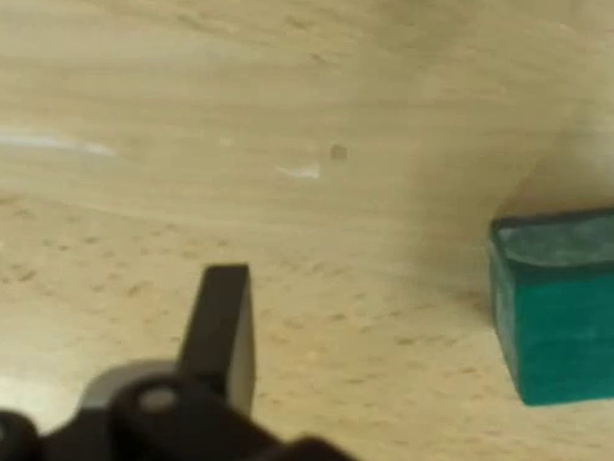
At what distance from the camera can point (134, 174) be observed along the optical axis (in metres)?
0.220

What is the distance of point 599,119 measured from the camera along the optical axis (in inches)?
8.11

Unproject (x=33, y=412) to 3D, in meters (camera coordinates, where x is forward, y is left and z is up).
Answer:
(0.237, 0.070, -0.047)

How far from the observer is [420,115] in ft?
0.688

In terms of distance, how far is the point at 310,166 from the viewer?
0.705 feet

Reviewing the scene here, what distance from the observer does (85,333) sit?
231 millimetres

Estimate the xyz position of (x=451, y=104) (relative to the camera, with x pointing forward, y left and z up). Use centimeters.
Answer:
(20.8, -3.3, 2.9)

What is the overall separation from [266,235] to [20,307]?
6.4 cm

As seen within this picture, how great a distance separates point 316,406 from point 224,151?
0.225ft

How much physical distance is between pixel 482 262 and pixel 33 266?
109 millimetres

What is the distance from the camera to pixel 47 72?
215 mm

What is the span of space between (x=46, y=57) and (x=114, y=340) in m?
0.070

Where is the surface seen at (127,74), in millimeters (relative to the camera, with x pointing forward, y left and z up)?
(214, 41, 35)

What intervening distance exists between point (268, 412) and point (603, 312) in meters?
0.095

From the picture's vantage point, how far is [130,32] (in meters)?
0.211

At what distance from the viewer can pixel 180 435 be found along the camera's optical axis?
102mm

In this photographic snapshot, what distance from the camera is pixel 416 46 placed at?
0.206 metres

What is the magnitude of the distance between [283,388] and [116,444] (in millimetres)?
123
